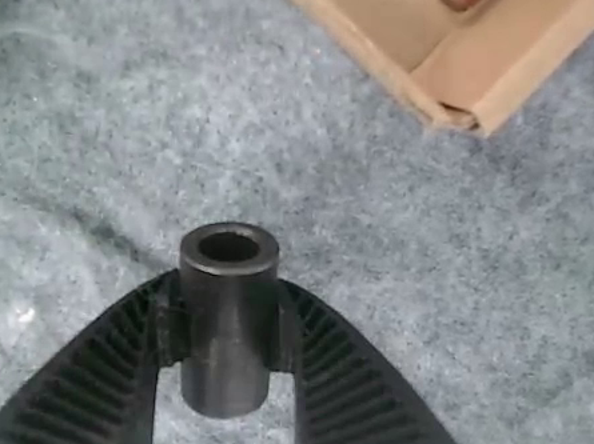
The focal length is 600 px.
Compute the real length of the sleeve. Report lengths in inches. ~1.5 in
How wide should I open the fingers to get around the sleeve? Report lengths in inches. ~1.1 in
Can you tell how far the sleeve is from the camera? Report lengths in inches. ~4.5 in
